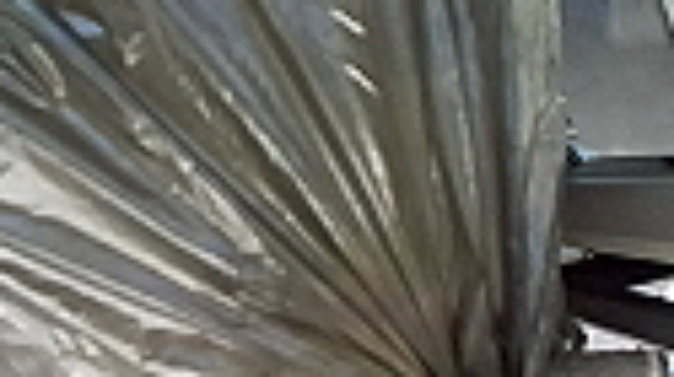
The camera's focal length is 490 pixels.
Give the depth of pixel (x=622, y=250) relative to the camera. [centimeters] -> 17.2
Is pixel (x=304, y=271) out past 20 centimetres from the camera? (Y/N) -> N
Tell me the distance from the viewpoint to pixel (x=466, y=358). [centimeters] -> 13.4
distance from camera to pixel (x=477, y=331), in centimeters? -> 13.4
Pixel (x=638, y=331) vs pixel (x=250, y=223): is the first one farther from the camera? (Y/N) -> Y
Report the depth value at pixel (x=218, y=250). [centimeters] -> 13.9
